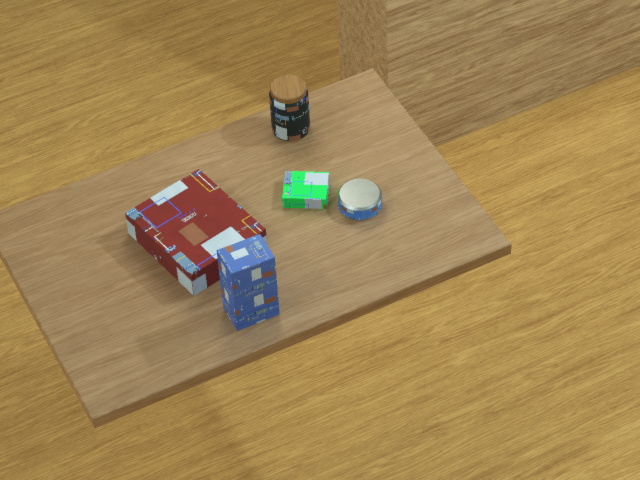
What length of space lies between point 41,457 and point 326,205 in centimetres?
108.2

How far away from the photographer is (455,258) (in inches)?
151.71

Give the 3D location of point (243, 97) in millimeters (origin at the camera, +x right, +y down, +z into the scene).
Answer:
(-201, -374, 5375)

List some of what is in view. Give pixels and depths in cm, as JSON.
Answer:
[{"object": "can", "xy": [359, 199], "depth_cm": 391.7}]

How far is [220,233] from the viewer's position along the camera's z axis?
12.596ft

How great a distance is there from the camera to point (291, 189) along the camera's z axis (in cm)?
395.2

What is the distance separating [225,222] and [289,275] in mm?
157

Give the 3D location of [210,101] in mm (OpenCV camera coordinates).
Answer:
(-287, -363, 5369)

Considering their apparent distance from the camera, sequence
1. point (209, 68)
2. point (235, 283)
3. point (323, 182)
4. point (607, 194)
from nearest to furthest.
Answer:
point (235, 283) → point (323, 182) → point (607, 194) → point (209, 68)

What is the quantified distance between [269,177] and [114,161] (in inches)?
51.00

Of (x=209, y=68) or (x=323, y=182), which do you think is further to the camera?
(x=209, y=68)

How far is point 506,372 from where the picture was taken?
15.507 ft

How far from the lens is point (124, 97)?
17.692 feet

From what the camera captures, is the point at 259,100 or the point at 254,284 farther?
the point at 259,100

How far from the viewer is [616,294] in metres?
4.871

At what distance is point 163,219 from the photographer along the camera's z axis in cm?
386.9

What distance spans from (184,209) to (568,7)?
158.5 centimetres

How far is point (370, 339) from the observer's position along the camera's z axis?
4809mm
